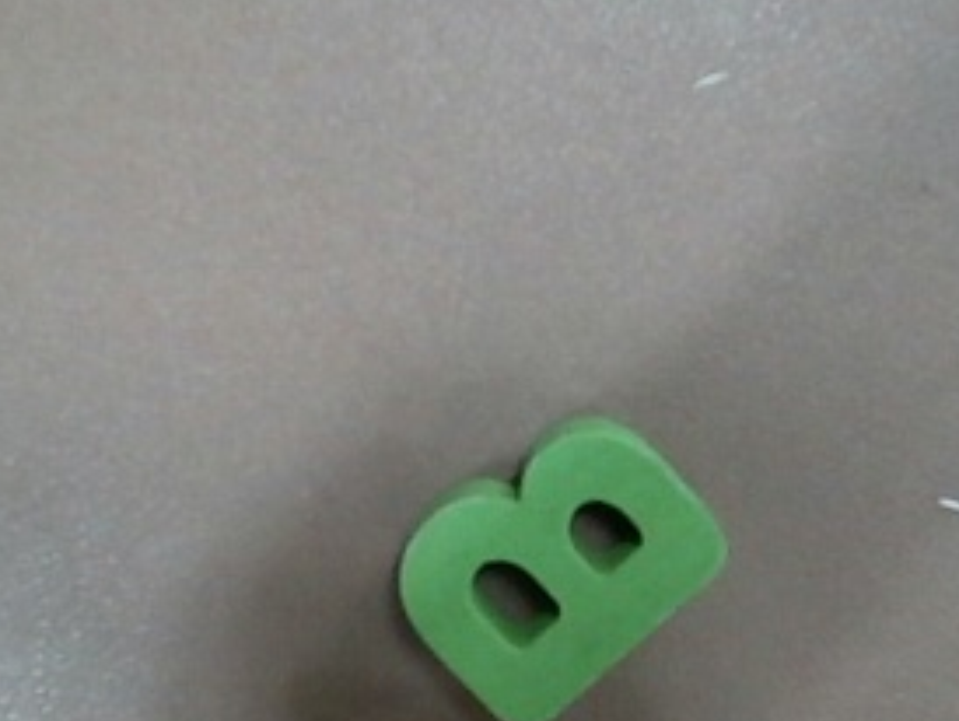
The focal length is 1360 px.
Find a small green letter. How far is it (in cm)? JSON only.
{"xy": [540, 579], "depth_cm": 14.0}
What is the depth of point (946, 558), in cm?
14.9
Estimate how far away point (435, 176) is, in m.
0.140
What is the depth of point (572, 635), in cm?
14.1
